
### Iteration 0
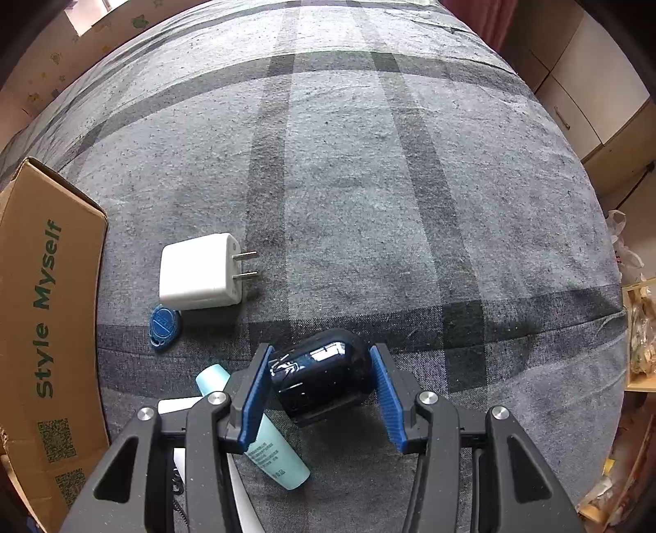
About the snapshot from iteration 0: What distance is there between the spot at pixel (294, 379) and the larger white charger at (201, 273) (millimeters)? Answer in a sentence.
A string stretched from the spot at pixel (294, 379) to the larger white charger at (201, 273) would measure 83mm.

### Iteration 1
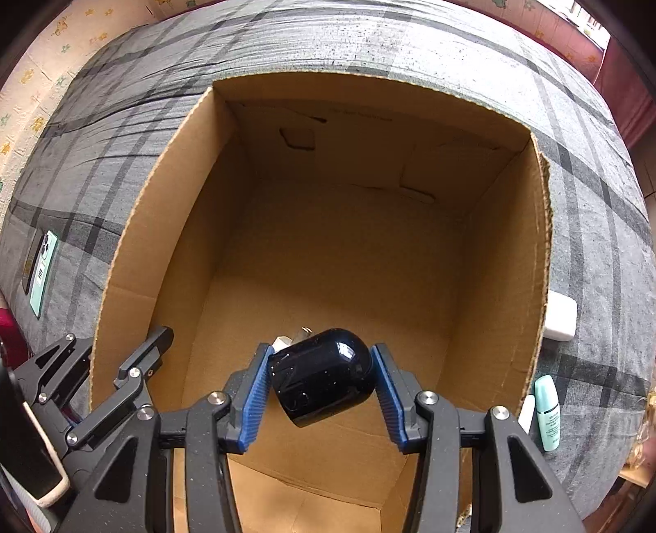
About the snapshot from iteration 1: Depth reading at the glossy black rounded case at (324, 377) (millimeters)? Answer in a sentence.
As far as I can tell, the glossy black rounded case at (324, 377) is 94mm from the camera.

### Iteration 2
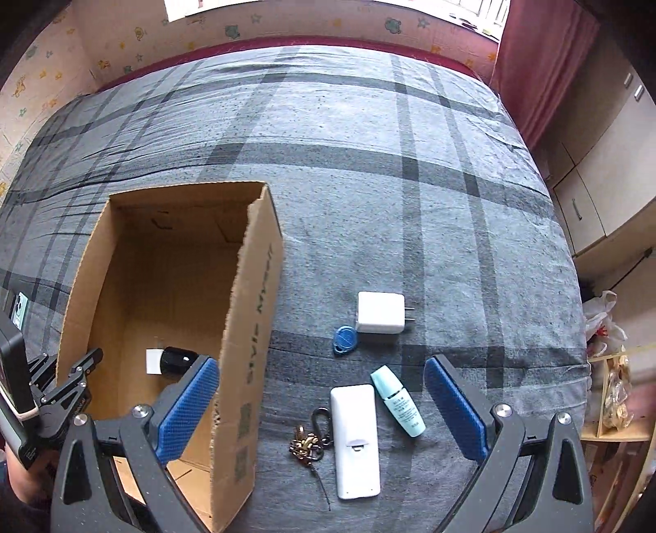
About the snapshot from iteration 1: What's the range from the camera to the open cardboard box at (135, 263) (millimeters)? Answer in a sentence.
From where the picture was taken, the open cardboard box at (135, 263) is about 121mm away.
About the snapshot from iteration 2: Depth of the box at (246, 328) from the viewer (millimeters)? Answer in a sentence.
In camera coordinates, the box at (246, 328) has a depth of 185mm.

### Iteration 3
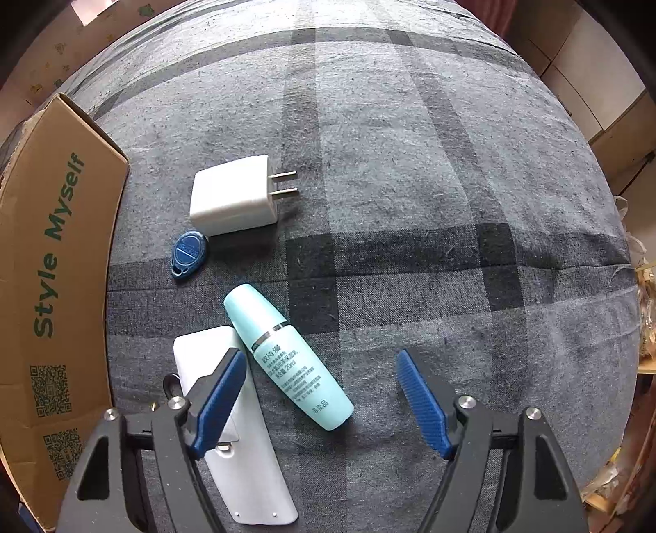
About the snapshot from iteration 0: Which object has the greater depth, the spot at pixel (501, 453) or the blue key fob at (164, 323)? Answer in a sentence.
Of the spot at pixel (501, 453) and the blue key fob at (164, 323), the one with the larger depth is the blue key fob at (164, 323).
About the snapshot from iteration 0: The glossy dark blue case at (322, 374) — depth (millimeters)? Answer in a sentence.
The range from the camera to the glossy dark blue case at (322, 374) is 97mm.
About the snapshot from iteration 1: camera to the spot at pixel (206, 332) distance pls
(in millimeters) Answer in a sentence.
The camera is separated from the spot at pixel (206, 332) by 208mm.
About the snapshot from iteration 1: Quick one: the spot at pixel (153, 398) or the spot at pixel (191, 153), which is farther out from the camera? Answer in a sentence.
Ranking the spot at pixel (191, 153) and the spot at pixel (153, 398) by depth, the farther comes out as the spot at pixel (153, 398).
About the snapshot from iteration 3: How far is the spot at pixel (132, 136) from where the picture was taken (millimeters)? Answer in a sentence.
The estimated depth of the spot at pixel (132, 136) from the camera is 173mm.
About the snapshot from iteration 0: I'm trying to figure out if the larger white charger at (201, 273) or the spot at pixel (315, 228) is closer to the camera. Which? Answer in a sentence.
Of the two, the larger white charger at (201, 273) and the spot at pixel (315, 228), the one nearest the camera is the larger white charger at (201, 273).
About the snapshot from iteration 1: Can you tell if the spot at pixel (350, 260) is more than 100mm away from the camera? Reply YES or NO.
YES
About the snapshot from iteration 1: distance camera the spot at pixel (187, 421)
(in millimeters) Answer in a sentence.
The range from the camera to the spot at pixel (187, 421) is 60mm.
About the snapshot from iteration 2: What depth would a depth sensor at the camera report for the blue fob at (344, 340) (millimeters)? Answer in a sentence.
The camera is separated from the blue fob at (344, 340) by 270mm.
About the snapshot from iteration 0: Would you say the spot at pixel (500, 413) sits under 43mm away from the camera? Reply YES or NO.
NO
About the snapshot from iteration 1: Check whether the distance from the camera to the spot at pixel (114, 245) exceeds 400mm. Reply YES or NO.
NO
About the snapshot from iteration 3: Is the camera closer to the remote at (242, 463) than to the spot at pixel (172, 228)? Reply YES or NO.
YES
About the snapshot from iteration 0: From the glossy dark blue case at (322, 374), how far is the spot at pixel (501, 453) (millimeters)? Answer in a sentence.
The distance separating the glossy dark blue case at (322, 374) and the spot at pixel (501, 453) is roughly 73mm.
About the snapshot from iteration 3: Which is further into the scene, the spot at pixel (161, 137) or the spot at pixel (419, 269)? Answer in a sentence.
Seen from the camera, of the spot at pixel (161, 137) and the spot at pixel (419, 269) the further one is the spot at pixel (161, 137).
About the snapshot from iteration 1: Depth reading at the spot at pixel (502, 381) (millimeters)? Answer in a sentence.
The z-distance from the camera to the spot at pixel (502, 381) is 92mm.
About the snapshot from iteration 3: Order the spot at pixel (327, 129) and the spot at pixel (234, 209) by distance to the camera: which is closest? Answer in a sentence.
Between the spot at pixel (327, 129) and the spot at pixel (234, 209), the one that comes first in depth is the spot at pixel (234, 209).
